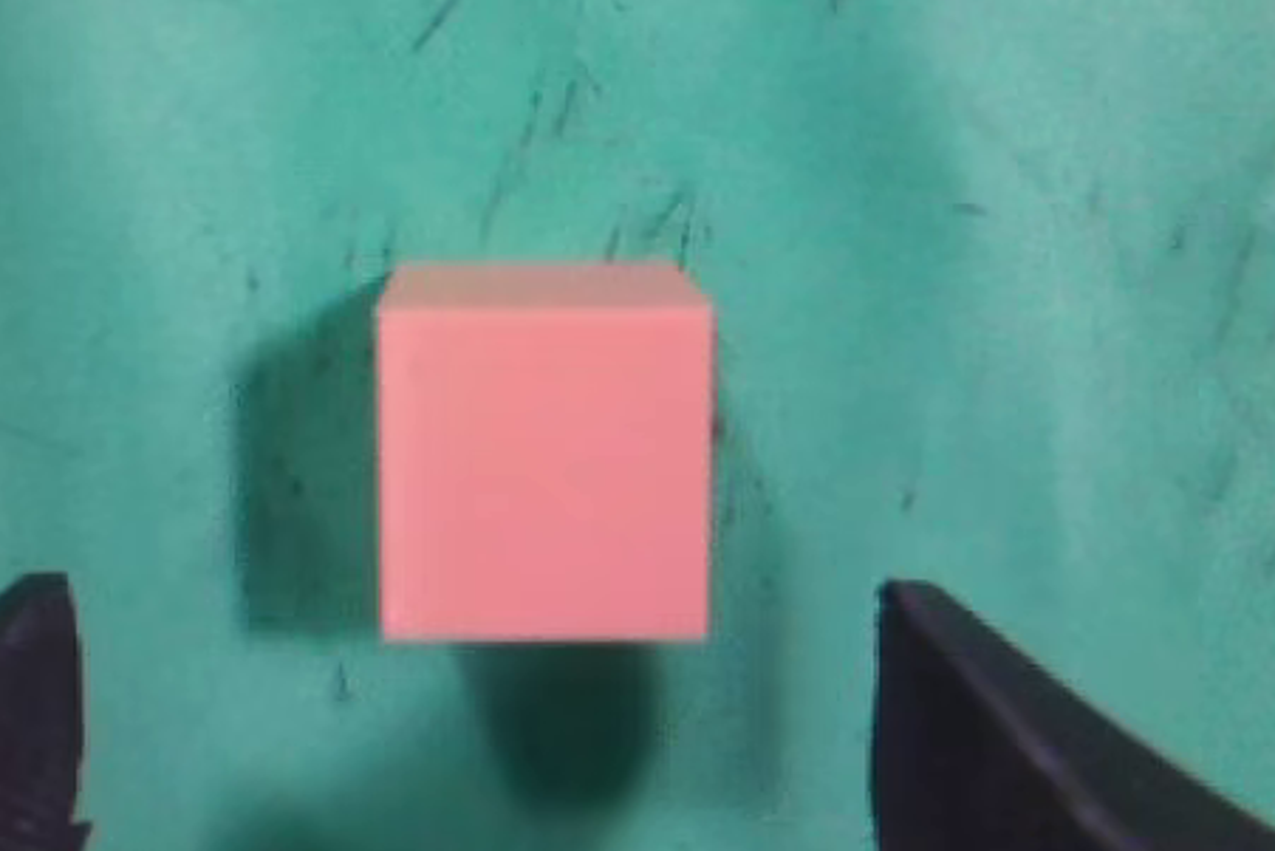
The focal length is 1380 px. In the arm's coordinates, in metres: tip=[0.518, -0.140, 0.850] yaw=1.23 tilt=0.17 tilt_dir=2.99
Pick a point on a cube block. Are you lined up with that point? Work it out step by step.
Cube block: at (549, 448)
Spot straight below the gripper: (468, 562)
Gap right in the picture ~ 0.008 m
Gap up in the picture ~ 0.010 m
Picture right, in the arm's axes = (cos(yaw), sin(yaw)) = (cos(1.23), sin(1.23)) = (0.334, 0.942)
Picture up, in the arm's axes = (-sin(yaw), cos(yaw)) = (-0.942, 0.334)
Move = gap right * picture right + gap up * picture up = 0.008 * (0.334, 0.942) + 0.010 * (-0.942, 0.334) = (-0.007, 0.011) m
New position = tip + move = (0.518, -0.140) + (-0.007, 0.011) = (0.511, -0.129) m
Length of the move = sqrt((-0.007)**2 + 0.011**2) = 0.013 m
Lined up (within 0.02 m)? 0.013 < 0.02, so yes
